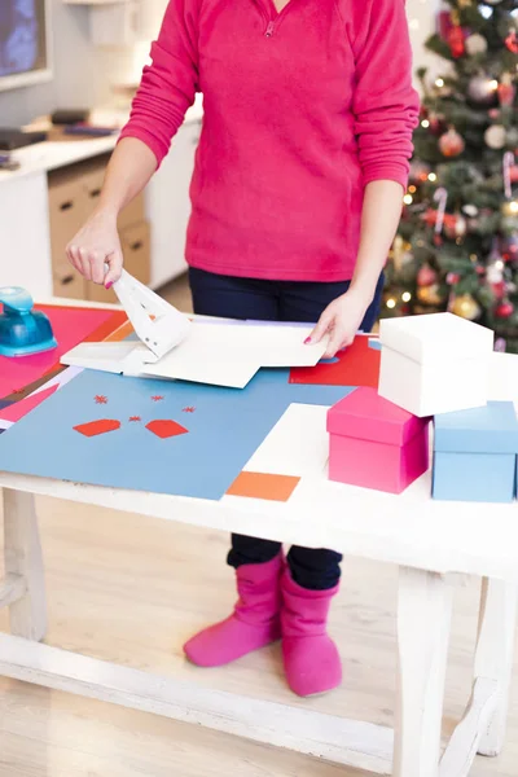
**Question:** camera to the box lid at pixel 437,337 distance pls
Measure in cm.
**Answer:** 266 centimeters.

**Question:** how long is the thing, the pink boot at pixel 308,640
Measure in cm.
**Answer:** 33 centimeters.

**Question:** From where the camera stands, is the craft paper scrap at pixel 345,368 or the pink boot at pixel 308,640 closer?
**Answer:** The craft paper scrap.

